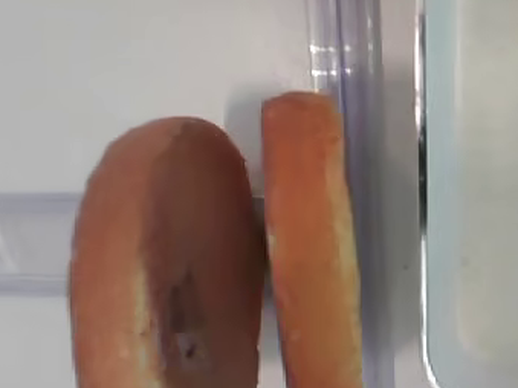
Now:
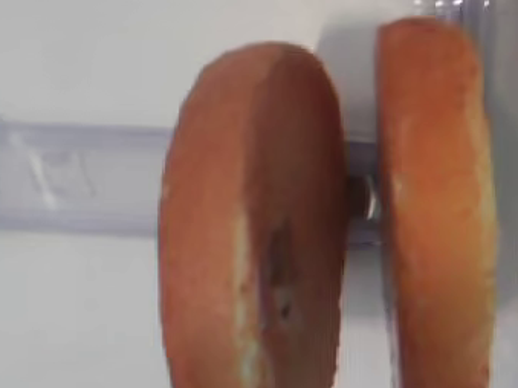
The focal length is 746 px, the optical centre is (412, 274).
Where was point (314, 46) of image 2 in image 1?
[220, 115]
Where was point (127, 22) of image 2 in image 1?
[52, 102]
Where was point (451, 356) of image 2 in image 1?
[329, 382]
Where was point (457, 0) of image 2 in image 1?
[347, 69]
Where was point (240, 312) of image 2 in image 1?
[142, 354]
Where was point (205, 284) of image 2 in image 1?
[109, 332]
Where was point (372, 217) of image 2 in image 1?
hidden
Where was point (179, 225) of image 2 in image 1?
[85, 282]
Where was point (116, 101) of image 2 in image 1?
[44, 173]
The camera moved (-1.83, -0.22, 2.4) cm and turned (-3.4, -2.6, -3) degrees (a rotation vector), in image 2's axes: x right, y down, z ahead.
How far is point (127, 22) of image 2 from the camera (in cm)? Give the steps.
Match in image 1: (52, 102)
Lens distortion: small
Without the rotation = (52, 102) rotated by (3.4, 2.6, 3) degrees = (98, 41)
Parallax in x = 98 - 127 = -29 px
Pixels from centre = 98 - 412 = -314 px
Depth = (focal length * move right - pixels from centre * move ahead) / parallax = (746 * (-1.83) - (-314) * 2.4) / (-29) = (-1365.18 - (-753.6)) / (-29) = -611.58 / (-29) = 21.1 cm
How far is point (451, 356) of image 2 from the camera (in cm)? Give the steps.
Match in image 1: (329, 382)
Lens distortion: small
Without the rotation = (329, 382) rotated by (3.4, 2.6, 3) degrees = (359, 333)
Parallax in x = 359 - 451 = -92 px
Pixels from centre = 359 - 412 = -53 px
Depth = (focal length * move right - pixels from centre * move ahead) / parallax = (746 * (-1.83) - (-53) * 2.4) / (-92) = (-1365.18 - (-127.2)) / (-92) = -1237.98 / (-92) = 13.5 cm
